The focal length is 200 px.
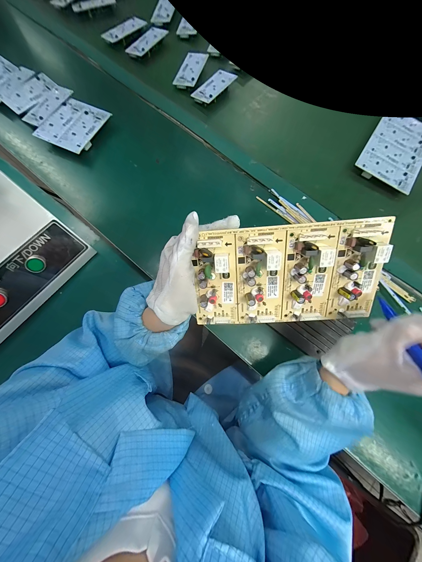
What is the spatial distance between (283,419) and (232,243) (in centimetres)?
23.3

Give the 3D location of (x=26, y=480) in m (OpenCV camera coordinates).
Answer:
(-0.122, 0.132, 0.131)

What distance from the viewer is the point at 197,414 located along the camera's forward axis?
31.1 cm

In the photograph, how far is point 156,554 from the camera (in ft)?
0.480

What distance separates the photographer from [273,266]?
0.218 m

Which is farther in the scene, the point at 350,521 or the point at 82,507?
the point at 350,521

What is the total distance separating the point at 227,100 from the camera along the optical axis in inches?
19.24

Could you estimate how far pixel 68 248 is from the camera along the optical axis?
383 mm

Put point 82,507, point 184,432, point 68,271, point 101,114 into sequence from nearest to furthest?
point 82,507 < point 184,432 < point 68,271 < point 101,114

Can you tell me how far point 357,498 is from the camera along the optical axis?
2.626ft

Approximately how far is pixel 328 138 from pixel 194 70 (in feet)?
1.184

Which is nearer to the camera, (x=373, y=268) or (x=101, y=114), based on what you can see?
(x=373, y=268)

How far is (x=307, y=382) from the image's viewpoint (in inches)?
9.83

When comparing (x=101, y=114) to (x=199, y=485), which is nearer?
(x=199, y=485)

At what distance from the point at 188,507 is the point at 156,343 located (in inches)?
5.71

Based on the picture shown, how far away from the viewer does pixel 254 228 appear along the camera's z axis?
21.9cm

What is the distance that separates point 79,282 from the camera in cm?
42.9

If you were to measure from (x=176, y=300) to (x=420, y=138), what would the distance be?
642 mm

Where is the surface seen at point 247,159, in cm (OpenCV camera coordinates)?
(8.1, -26.8, 43.6)

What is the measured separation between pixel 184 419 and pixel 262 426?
0.113 meters

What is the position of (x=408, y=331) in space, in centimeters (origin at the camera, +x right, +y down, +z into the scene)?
(17.9, 4.6, 18.1)

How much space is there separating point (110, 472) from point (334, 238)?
298mm

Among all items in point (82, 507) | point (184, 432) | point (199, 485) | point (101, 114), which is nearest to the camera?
point (82, 507)
